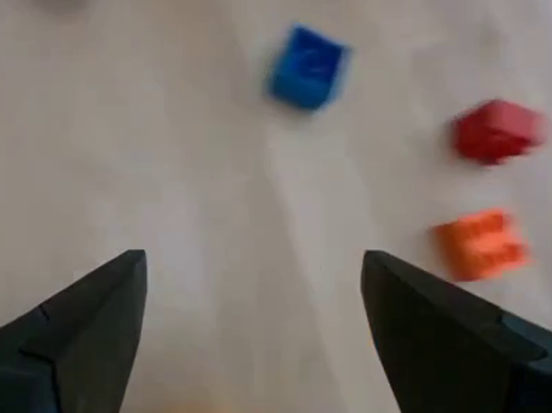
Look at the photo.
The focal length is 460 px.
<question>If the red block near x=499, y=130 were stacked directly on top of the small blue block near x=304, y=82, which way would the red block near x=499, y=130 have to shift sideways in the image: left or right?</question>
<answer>left</answer>
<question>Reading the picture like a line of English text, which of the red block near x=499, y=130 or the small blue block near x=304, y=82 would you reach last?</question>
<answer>the red block</answer>
